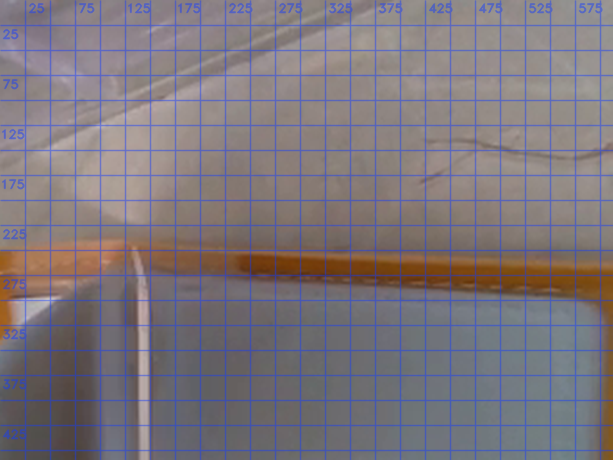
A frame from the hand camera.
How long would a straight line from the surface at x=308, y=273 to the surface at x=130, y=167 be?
About 34mm.
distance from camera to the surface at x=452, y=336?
Approximately 123mm.
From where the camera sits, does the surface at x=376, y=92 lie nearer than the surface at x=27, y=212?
Yes.
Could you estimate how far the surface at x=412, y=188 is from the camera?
Somewhere near 127mm.
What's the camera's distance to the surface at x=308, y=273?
Close to 131mm.
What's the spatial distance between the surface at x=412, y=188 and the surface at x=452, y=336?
Approximately 20mm.
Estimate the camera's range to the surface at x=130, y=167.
The surface at x=130, y=167 sits about 143mm away.
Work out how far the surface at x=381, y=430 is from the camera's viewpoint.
I'd estimate 126mm.
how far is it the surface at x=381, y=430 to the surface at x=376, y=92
45mm
